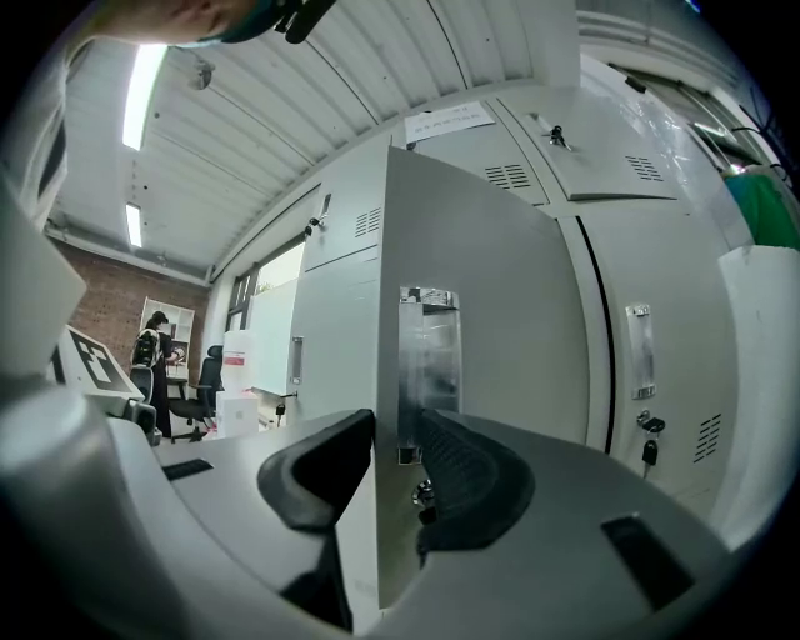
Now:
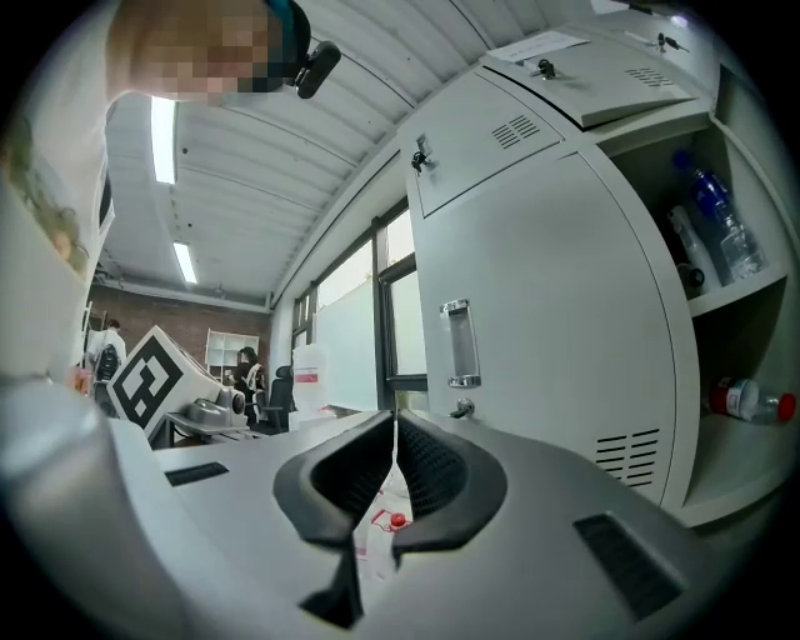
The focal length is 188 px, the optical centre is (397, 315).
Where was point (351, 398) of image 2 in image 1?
[272, 382]
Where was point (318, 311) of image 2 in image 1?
[256, 294]
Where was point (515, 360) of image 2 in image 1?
[314, 374]
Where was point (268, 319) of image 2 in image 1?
[206, 293]
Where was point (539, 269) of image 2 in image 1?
[333, 330]
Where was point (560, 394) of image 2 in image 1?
[328, 397]
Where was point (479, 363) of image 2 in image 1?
[302, 372]
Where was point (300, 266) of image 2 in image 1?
[246, 246]
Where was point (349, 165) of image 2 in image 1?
[307, 163]
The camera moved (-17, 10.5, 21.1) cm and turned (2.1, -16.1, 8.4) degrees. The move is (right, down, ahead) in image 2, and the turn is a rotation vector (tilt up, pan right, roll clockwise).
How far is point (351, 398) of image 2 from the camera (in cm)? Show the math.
In image 1: (272, 382)
Lens distortion: too large to triangulate
Estimated depth ≈ 179.4 cm
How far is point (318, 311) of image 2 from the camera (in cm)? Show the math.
In image 1: (256, 294)
Lens distortion: too large to triangulate
Estimated depth ≈ 267.1 cm
